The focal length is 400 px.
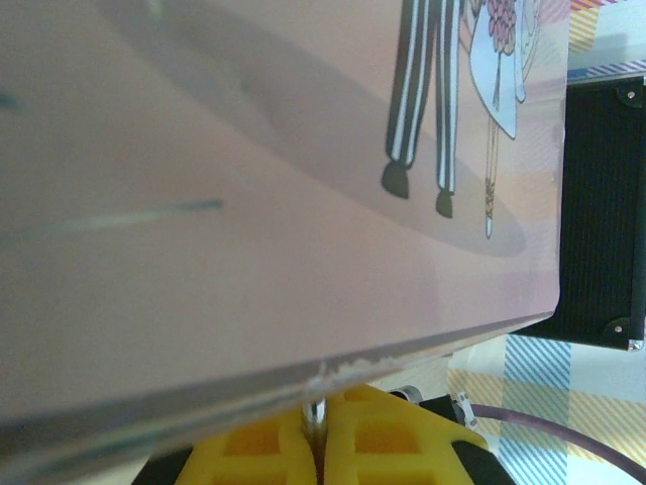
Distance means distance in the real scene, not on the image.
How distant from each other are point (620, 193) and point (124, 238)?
512 millimetres

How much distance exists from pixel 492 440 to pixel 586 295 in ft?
0.964

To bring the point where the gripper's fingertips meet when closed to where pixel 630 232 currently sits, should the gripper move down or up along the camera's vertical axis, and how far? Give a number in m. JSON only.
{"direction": "up", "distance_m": 0.047}

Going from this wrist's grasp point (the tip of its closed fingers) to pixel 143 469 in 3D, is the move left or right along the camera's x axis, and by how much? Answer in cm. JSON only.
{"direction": "left", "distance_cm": 2.5}

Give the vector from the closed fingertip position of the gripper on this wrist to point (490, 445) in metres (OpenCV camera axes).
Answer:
(0.262, 0.271, 0.505)

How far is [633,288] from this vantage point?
1.361ft

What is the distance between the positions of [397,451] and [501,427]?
64.1 cm

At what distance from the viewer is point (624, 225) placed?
0.419m

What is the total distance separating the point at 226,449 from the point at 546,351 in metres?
0.657

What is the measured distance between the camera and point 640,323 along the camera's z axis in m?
0.412

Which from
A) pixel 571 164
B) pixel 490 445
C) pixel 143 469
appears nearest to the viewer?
pixel 143 469

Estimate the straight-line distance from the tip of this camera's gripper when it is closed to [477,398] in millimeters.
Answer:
621

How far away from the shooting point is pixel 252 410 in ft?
0.205

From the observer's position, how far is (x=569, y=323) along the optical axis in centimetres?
44.3

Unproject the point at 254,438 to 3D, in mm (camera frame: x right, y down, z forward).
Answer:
(-10, 32, 64)

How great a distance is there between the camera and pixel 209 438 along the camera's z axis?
6.2 centimetres

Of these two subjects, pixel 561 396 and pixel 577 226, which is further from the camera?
pixel 561 396

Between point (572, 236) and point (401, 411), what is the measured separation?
46.3cm

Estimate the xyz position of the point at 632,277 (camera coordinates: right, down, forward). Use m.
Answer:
(0.334, 0.035, 0.415)

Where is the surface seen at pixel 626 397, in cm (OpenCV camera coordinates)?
(42.5, 21.1, 54.0)

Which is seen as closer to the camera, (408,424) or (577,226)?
(408,424)

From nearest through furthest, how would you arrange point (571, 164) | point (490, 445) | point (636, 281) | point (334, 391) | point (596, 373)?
point (334, 391)
point (636, 281)
point (571, 164)
point (596, 373)
point (490, 445)

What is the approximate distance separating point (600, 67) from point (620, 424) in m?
0.527

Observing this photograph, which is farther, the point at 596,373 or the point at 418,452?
the point at 596,373

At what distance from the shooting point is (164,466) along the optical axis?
56 millimetres

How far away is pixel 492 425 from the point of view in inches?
23.75

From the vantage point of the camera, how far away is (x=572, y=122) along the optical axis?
443 millimetres
